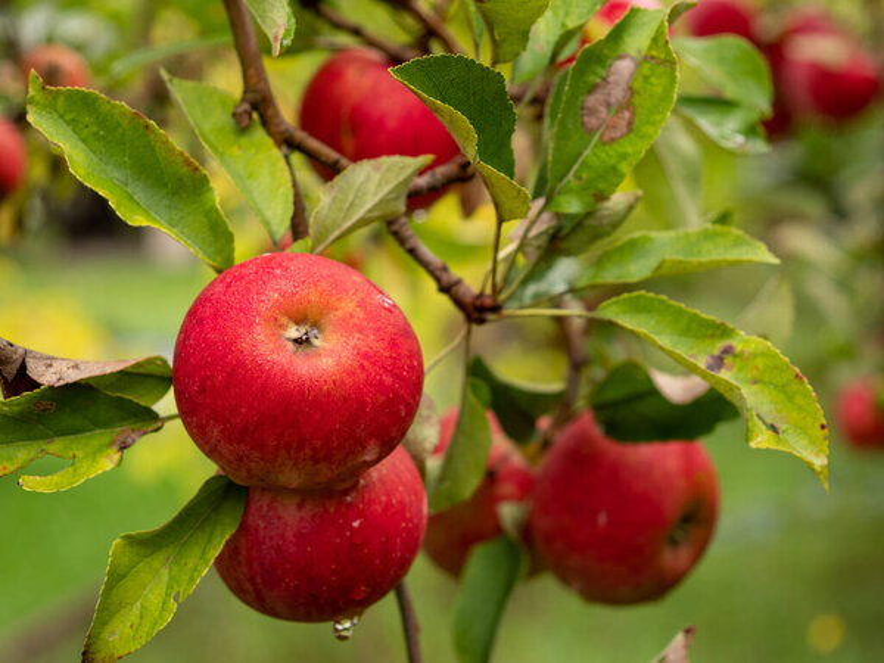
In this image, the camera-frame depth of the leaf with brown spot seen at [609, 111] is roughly 19 in.
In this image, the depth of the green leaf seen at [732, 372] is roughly 18 in.
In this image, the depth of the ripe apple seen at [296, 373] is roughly 17 in.
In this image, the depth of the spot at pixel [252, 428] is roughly 17 in.
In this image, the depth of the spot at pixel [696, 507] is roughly 25 in.
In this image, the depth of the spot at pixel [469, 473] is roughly 21 in.
